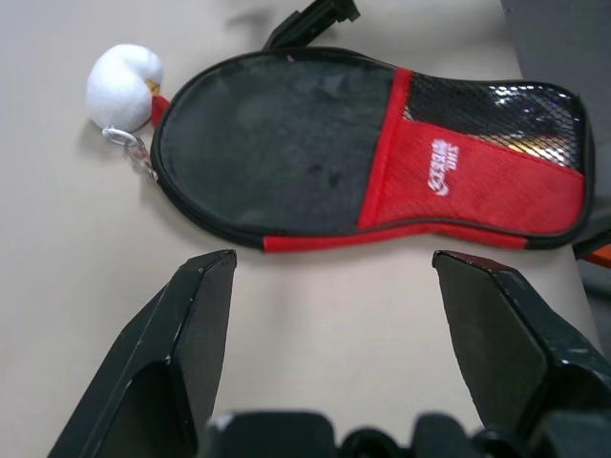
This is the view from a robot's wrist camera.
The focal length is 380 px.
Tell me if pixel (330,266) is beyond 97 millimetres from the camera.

Yes

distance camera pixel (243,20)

325 millimetres

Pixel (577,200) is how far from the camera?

212 millimetres

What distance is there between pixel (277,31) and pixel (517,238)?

224 millimetres

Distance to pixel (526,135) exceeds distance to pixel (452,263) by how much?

137 millimetres

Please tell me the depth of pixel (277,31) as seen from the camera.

287 millimetres

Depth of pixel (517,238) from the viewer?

205 millimetres

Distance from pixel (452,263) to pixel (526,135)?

184 millimetres

